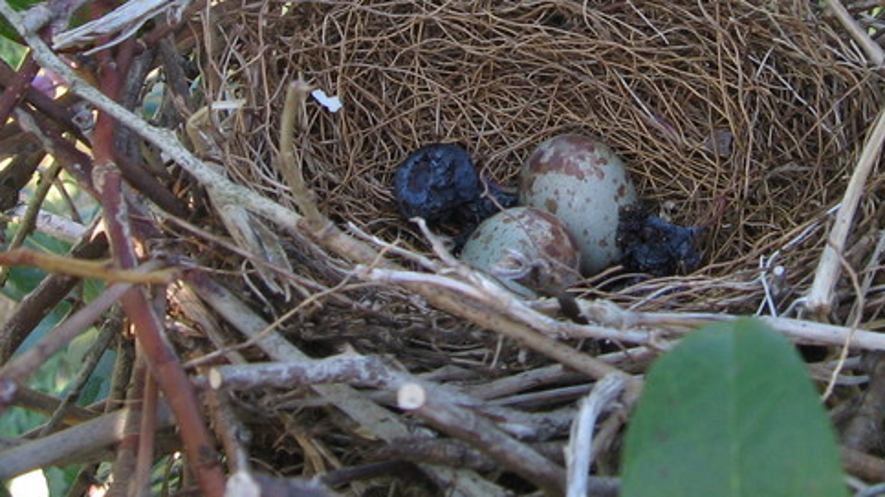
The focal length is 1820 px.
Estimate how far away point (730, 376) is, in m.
0.164
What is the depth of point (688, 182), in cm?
34.5
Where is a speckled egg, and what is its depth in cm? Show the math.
Pixel: (579, 193)
Edge pixels: (552, 138), (614, 261)
Size in the image = √((614 - 552)² + (261 - 138)²) = 138 px
Real size ≈ 2.5 cm
Depth = focal length × real size / size in the image = 1820 × 2.5 / 138 = 33.0 cm
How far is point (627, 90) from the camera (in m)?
0.349
